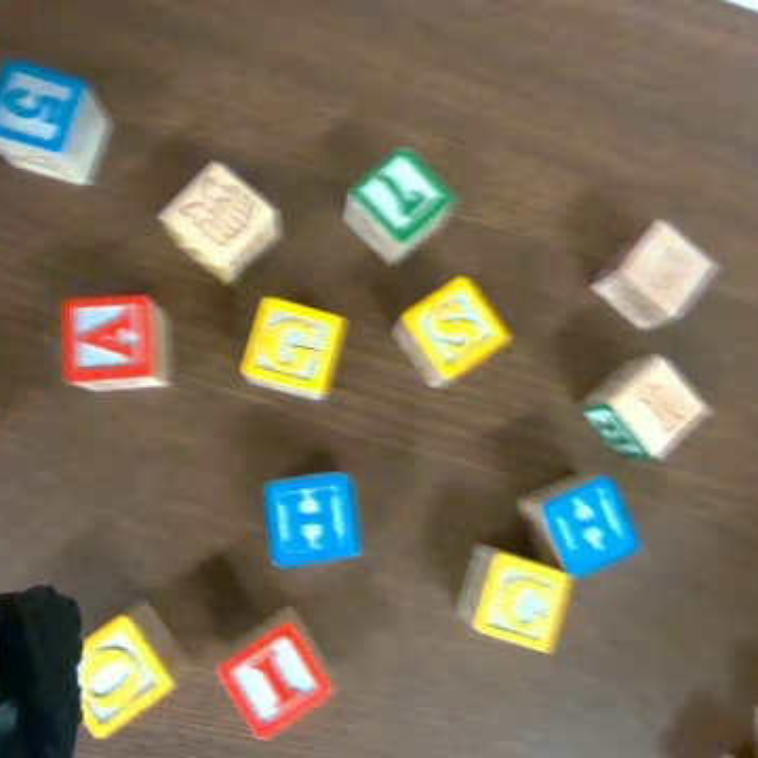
Input: Consider the yellow-faced wooden cube @ (514, 590). Is the blue cube @ (310, 502) to its right or its left in the image? Answer in JSON.
Output: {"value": "left"}
Input: For reaching the yellow cube @ (291, 358), does the yellow-faced wooden cube @ (514, 590) go up or down in the picture? Answer in JSON.
Output: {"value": "up"}
Input: do the fingertips overshoot the blue cube @ (310, 502) when the gripper goes 10 inches forward? Answer in JSON.
Output: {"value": true}
Input: Measured against the yellow-faced wooden cube @ (514, 590), does the yellow cube @ (291, 358) sit left or right in the frame? Answer in JSON.
Output: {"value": "left"}
Input: Judging by the image, which way, down or up, should the blue cube @ (310, 502) go to reach the yellow cube @ (291, 358)? Answer in JSON.
Output: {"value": "up"}
